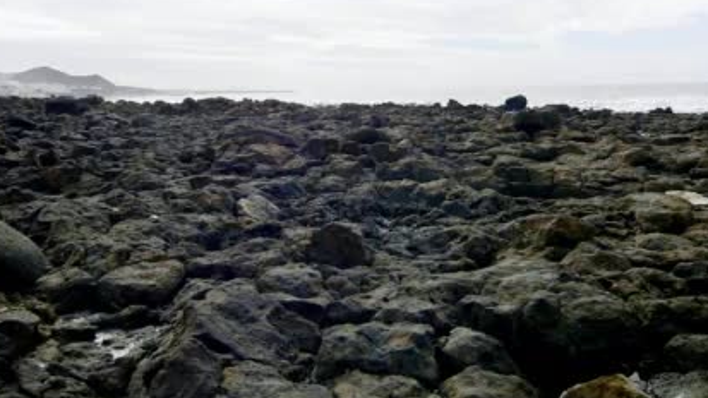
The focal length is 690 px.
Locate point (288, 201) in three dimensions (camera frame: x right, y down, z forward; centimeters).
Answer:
(-98, 4, 1025)

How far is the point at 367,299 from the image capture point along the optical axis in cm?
599

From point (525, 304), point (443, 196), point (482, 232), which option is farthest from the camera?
point (443, 196)

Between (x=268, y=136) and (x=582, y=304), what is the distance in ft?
38.0

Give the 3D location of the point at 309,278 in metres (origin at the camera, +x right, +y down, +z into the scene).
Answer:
(-0.42, 0.74, 6.34)

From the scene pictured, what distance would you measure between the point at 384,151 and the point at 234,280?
297 inches

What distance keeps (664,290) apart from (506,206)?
159 inches

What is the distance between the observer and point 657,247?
6605 millimetres

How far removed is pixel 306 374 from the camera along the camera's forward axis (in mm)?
4922

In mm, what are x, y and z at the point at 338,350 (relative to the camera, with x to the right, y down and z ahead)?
(-114, 1113, 5006)

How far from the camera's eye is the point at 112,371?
487 centimetres

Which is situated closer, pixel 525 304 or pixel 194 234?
pixel 525 304

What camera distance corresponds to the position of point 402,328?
5.16 meters

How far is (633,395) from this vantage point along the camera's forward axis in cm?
378

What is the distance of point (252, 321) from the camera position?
17.7 feet

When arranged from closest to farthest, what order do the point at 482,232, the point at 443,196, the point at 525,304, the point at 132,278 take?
1. the point at 525,304
2. the point at 132,278
3. the point at 482,232
4. the point at 443,196

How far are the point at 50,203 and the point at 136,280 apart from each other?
11.1 feet

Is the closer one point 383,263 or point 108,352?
point 108,352

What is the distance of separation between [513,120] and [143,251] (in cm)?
1347

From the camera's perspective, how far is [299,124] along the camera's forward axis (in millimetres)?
21236

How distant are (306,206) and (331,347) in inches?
194

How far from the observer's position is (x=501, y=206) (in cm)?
952
